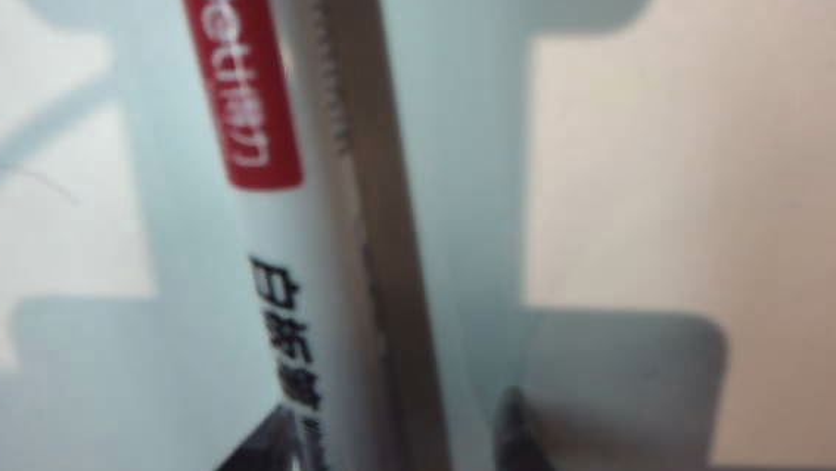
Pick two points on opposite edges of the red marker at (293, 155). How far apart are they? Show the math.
True size ≈ 1.4 cm
Edges: (226, 167), (347, 147)
Size in the image = √((347 − 226)² + (167 − 147)²) = 123 px
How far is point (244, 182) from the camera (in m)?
0.076
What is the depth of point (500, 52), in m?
0.084
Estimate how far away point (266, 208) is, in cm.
7.6
